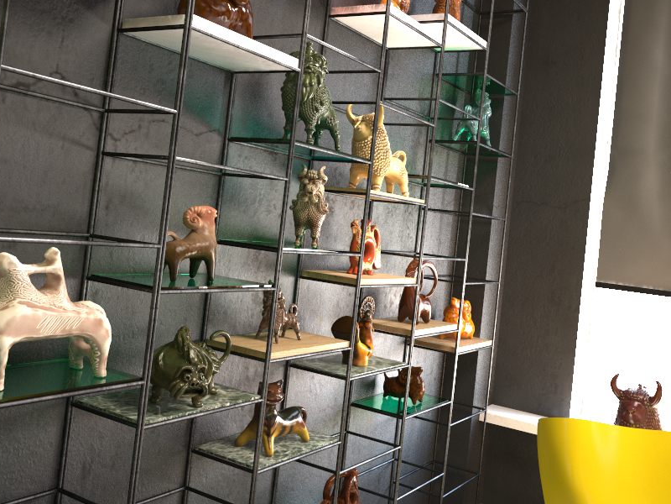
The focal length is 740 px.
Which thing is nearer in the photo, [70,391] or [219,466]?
[70,391]

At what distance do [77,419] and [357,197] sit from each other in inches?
59.5

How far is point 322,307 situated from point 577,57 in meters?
2.20

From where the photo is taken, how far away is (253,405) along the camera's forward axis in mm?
2705

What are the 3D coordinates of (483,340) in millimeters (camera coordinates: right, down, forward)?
(776, 461, 3937)

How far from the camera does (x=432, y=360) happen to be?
4.00 meters

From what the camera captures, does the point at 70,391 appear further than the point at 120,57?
No

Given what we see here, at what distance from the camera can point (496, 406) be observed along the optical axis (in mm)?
4259

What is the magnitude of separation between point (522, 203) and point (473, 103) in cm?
73

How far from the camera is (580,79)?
407cm

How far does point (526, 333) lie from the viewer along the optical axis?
422 cm

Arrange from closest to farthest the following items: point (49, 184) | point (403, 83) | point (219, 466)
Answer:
point (49, 184) → point (219, 466) → point (403, 83)

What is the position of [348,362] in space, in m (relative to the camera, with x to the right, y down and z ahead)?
(0.05, 0.39, 2.71)

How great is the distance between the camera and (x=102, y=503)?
2.16 m

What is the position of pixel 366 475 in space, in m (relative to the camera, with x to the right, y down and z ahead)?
(0.14, 1.02, 3.51)

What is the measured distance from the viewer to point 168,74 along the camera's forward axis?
215 cm

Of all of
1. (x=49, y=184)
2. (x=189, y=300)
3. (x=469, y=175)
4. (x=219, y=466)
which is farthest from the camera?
(x=469, y=175)

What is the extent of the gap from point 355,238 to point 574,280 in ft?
5.60

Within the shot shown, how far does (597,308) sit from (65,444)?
3.18 metres

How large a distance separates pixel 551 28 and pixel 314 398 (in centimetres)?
255

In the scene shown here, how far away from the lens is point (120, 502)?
221 cm

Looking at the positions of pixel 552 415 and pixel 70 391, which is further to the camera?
pixel 552 415

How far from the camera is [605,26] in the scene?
4006 mm
